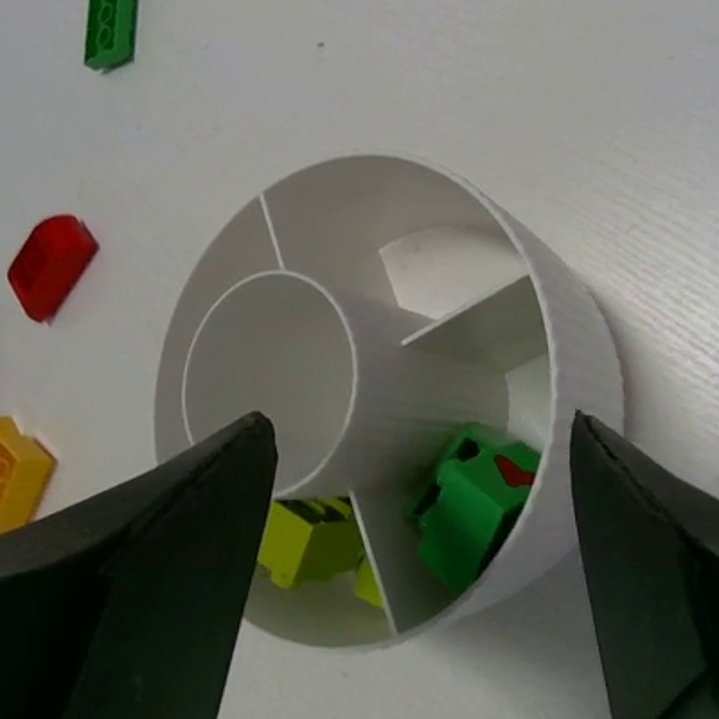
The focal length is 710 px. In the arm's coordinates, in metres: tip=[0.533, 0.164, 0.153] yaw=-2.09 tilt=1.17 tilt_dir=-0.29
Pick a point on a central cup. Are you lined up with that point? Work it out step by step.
Central cup: pixel (365, 408)
Going straight down, the gripper lands at: (521, 450)
Offset right in the picture ≈ -0.026 m
Offset up in the picture ≈ 0.008 m
Picture right, in the arm's axes = (cos(yaw), sin(yaw)) = (cos(-2.09), sin(-2.09)) = (-0.496, -0.868)
Picture up, in the arm's axes = (-sin(yaw), cos(yaw)) = (0.868, -0.496)
Move = offset right × picture right + offset up × picture up = -0.026 × (-0.496, -0.868) + 0.008 × (0.868, -0.496) = (0.020, 0.019) m
New position = tip + move = (0.533, 0.164) + (0.020, 0.019) = (0.553, 0.183) m
Length of the move = √(0.020² + 0.019²) = 0.028 m
Lined up (within 0.02 m)? 0.028 ≥ 0.02, so no
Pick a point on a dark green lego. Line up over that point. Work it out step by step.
Dark green lego: pixel (114, 4)
Going straight down, the gripper lands at: (521, 450)
Offset right in the picture ≈ -0.298 m
Offset up in the picture ≈ 0.296 m
Picture right, in the arm's axes = (cos(yaw), sin(yaw)) = (cos(-2.09), sin(-2.09)) = (-0.496, -0.868)
Picture up, in the arm's axes = (-sin(yaw), cos(yaw)) = (0.868, -0.496)
Move = offset right × picture right + offset up × picture up = -0.298 × (-0.496, -0.868) + 0.296 × (0.868, -0.496) = (0.405, 0.112) m
New position = tip + move = (0.533, 0.164) + (0.405, 0.112) = (0.938, 0.276) m
Length of the move = √(0.405² + 0.112²) = 0.420 m
Already lined up (within 0.02 m)? 0.420 ≥ 0.02, so no
